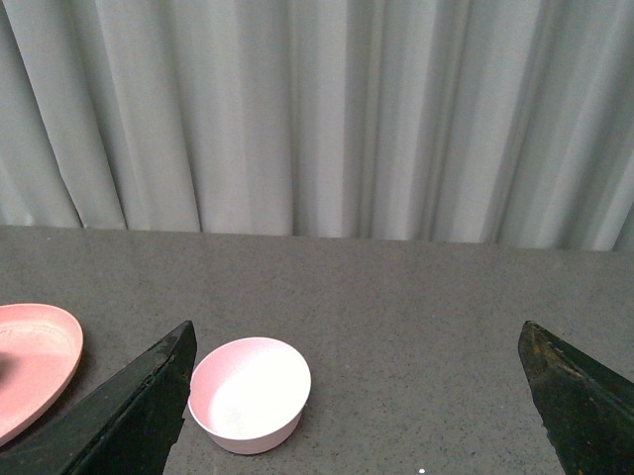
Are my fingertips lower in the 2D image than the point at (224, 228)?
Yes.
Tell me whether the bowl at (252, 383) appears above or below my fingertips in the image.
The bowl at (252, 383) appears below the fingertips in the image.
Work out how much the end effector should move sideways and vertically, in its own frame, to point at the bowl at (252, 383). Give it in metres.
The gripper should go 0.083 metres to the left and 0.293 metres down.
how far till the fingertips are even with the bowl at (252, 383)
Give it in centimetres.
Something like 23.1 centimetres.
